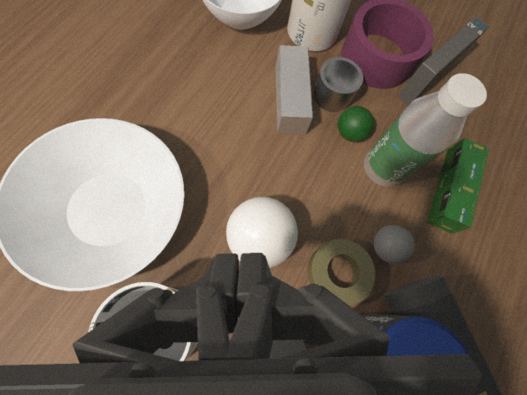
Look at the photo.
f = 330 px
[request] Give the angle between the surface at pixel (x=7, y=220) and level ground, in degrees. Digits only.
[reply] 44
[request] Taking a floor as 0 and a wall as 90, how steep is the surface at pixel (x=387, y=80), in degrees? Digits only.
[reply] 90
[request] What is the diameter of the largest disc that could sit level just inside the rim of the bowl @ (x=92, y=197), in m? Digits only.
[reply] 0.159
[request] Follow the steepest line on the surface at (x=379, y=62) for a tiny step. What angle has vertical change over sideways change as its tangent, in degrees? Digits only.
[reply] 90
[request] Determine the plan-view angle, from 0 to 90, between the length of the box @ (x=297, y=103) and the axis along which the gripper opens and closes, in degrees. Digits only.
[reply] 89
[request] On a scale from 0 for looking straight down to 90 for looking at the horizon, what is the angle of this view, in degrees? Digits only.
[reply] 19
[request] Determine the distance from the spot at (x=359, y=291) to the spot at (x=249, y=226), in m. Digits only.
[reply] 0.127
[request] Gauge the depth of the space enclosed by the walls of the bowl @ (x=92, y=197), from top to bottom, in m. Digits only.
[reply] 0.036
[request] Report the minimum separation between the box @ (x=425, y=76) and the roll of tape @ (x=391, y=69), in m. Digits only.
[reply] 0.007
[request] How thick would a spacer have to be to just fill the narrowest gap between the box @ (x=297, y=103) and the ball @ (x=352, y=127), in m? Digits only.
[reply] 0.034
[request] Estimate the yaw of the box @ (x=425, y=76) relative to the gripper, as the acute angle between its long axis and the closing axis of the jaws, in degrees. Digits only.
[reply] 42
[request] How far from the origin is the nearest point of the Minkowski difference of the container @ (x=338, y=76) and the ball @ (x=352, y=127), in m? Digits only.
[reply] 0.009
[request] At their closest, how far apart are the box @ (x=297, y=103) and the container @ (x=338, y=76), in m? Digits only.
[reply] 0.011
